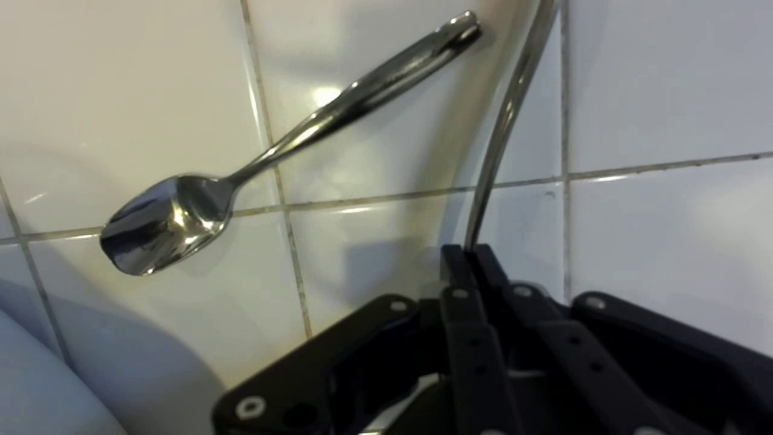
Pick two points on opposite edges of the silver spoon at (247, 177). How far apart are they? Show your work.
Actual size ≈ 14.0 cm
Opposite edges: (107, 256), (428, 77)
Size in the image = sqrt((428 - 107)^2 + (256 - 77)^2) = 368 px
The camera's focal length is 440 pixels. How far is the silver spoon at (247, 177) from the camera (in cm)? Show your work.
Distance from the camera = focal length * actual size / size in the image = 440 * 14.0 / 368 = 16.7 cm
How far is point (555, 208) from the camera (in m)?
0.182
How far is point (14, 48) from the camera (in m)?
0.167
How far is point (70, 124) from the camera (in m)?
0.175
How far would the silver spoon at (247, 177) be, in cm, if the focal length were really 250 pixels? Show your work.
Distance from the camera = focal length * actual size / size in the image = 250 * 14.0 / 368 = 9.5 cm
